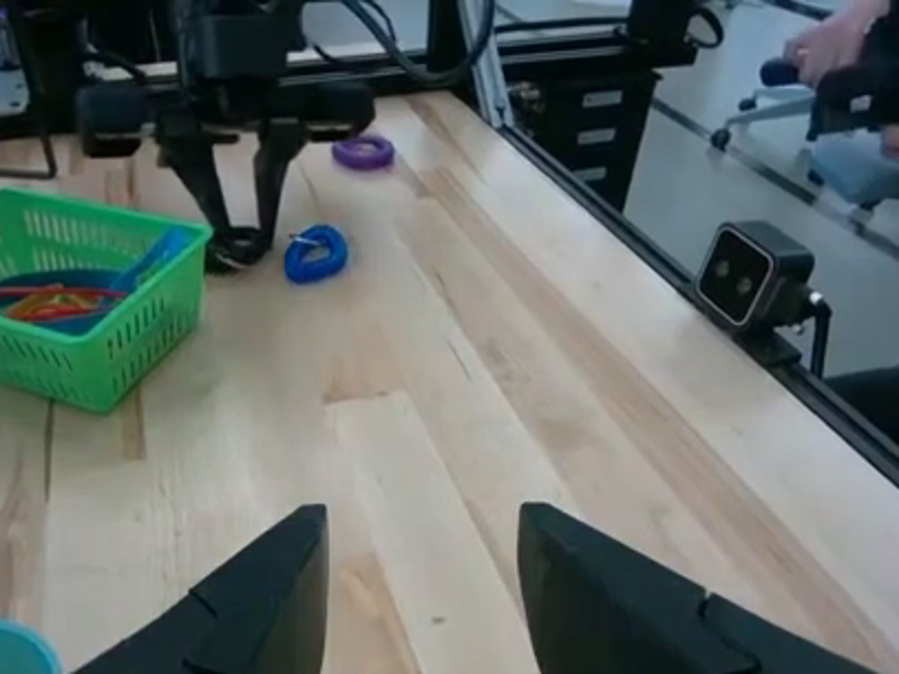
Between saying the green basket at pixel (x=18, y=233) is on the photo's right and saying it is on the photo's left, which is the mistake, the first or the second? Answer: the first
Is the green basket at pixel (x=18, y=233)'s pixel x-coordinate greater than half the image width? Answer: no
